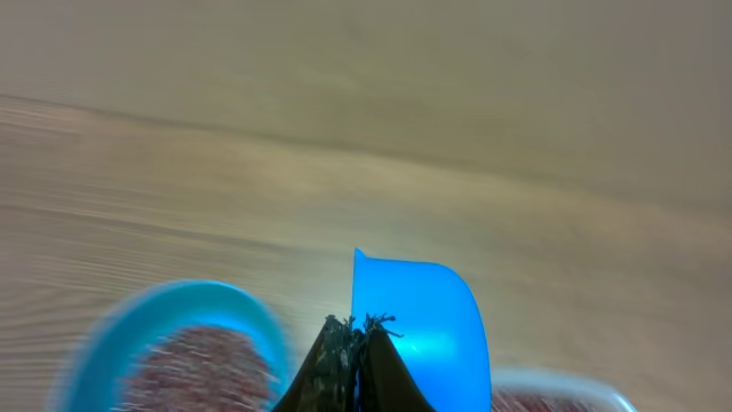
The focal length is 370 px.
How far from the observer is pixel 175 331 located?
1.113ft

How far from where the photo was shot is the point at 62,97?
1.695 feet

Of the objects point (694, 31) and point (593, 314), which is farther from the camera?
point (593, 314)

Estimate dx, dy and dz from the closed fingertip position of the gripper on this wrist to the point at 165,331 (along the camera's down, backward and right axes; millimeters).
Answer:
(82, -243, -181)

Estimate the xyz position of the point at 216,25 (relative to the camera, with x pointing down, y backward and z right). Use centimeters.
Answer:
(-19.0, -39.3, -15.6)

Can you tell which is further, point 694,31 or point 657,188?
point 657,188

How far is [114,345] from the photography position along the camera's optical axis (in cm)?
30.6

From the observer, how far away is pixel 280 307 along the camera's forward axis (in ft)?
1.342

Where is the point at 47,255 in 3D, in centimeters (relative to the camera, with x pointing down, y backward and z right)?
(5.9, -42.0, -36.1)

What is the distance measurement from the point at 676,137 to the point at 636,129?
52 mm

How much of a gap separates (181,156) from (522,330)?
481 mm

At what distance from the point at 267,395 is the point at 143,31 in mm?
402

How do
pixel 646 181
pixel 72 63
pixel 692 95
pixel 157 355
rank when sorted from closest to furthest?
pixel 157 355
pixel 692 95
pixel 72 63
pixel 646 181

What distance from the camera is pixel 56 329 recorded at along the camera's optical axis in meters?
0.382

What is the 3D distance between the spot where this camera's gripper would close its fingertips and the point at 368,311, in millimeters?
9

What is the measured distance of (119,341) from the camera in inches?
12.16

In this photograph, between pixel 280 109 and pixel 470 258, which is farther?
pixel 280 109

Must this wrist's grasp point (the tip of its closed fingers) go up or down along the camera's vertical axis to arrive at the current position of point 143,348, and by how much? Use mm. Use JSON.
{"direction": "down", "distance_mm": 94}

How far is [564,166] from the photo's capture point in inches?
20.17

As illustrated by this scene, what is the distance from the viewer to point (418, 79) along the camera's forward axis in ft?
1.389

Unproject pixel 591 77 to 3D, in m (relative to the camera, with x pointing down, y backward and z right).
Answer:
(-0.136, -0.393, 0.245)

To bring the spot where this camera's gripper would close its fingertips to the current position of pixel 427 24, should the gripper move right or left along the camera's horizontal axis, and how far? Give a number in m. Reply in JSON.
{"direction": "right", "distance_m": 0.064}

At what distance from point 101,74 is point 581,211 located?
0.656 meters

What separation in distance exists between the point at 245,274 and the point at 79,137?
0.319m

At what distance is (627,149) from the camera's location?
1.552ft

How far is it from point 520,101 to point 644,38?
0.123 meters

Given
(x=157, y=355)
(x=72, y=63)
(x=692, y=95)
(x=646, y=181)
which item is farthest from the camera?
(x=646, y=181)
